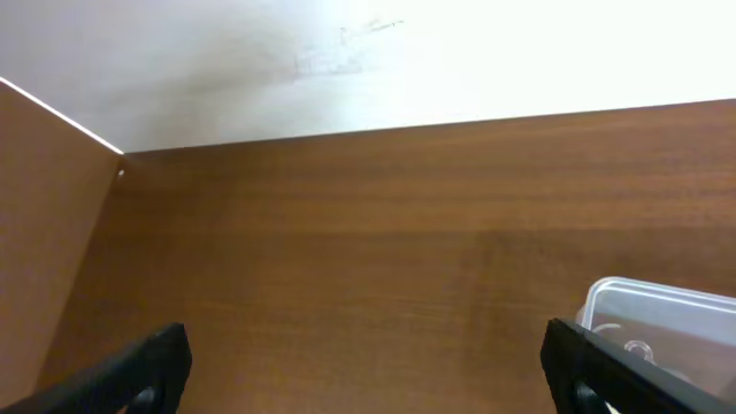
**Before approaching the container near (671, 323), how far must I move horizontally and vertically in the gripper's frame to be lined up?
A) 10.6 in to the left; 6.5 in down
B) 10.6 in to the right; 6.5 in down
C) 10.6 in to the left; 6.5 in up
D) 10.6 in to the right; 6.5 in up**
B

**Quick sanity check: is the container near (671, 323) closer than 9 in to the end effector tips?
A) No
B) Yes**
A

